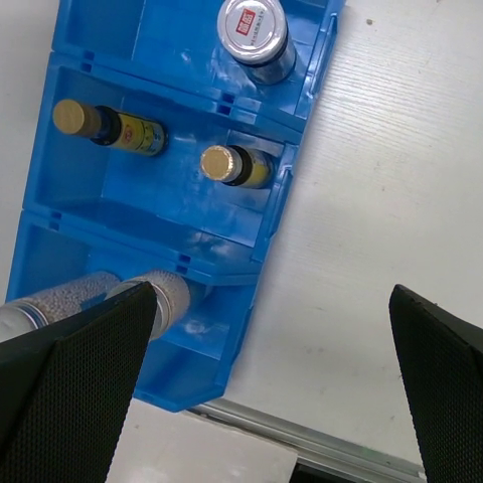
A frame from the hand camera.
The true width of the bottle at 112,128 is 3.2 centimeters.
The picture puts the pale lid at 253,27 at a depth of 34.5 centimeters.
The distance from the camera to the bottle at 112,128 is 35.6 centimeters.
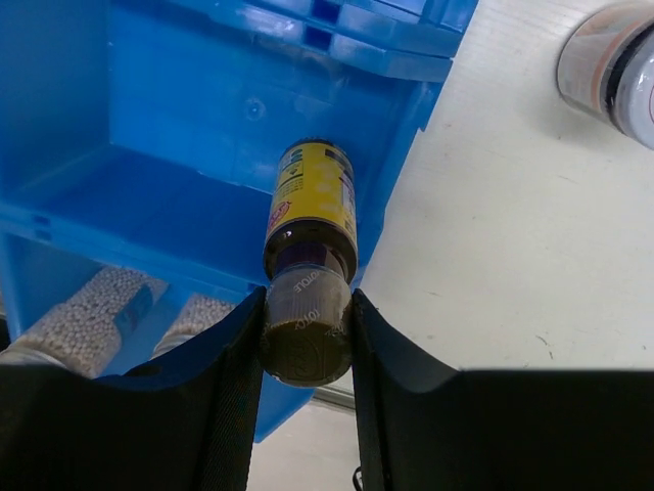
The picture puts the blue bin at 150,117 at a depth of 30.5 centimeters.
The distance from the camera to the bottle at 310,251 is 13.8 centimeters.
